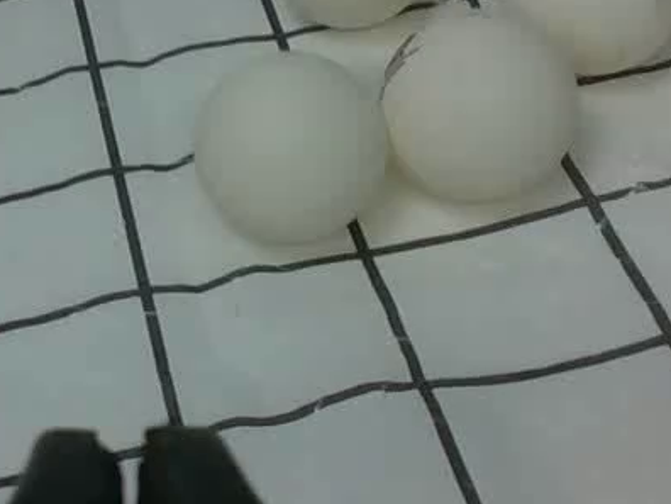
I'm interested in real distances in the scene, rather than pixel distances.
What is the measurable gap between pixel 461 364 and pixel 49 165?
10.2 centimetres

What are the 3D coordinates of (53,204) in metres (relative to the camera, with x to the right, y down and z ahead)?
(-0.060, -0.010, 0.324)

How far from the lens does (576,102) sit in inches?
12.92

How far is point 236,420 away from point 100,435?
0.083 feet

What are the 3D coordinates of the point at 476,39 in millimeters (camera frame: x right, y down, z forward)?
(29, -44, 321)

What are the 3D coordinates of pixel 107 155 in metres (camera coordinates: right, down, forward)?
(-0.051, -0.022, 0.340)

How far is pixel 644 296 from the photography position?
309mm

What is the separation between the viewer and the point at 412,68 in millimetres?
319

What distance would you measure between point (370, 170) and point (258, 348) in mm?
47

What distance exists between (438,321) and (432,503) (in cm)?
4.2

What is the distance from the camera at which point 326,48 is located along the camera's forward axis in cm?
36.4

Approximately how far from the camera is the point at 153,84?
0.35 m

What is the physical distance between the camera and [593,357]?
0.976ft

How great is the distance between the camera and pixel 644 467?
11.04 inches

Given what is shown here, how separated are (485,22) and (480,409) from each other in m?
0.09

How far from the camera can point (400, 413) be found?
0.29 m

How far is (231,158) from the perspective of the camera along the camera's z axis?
311 mm
